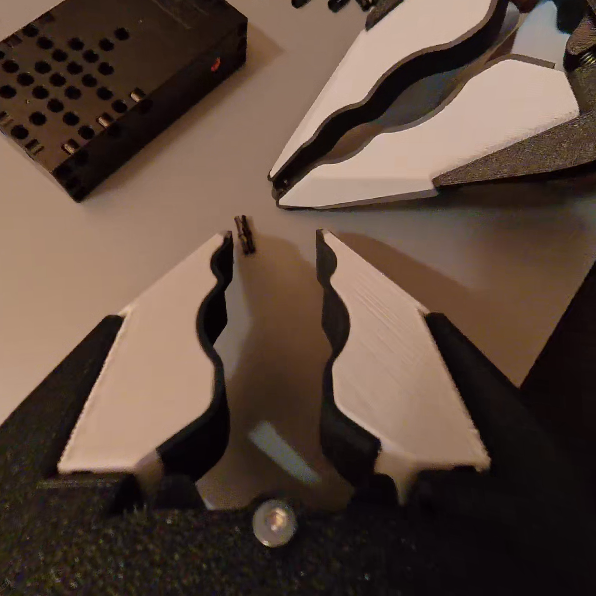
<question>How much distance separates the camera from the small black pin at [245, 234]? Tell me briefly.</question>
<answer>The small black pin at [245, 234] appears at a camera distance of 15.9 centimetres.</answer>
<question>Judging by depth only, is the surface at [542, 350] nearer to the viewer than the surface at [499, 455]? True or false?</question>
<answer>false</answer>
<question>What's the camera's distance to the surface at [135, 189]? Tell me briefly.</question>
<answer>Measured from the camera, the surface at [135, 189] is 15.9 centimetres away.</answer>
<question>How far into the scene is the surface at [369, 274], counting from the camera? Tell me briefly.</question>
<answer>From the viewpoint of this photo, the surface at [369, 274] is 11.0 centimetres away.</answer>
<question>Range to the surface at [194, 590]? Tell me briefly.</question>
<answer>The estimated depth of the surface at [194, 590] from the camera is 4.7 centimetres.</answer>
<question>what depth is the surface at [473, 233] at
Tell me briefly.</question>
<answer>The camera is separated from the surface at [473, 233] by 18.2 centimetres.</answer>
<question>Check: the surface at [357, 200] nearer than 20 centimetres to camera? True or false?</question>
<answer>true</answer>
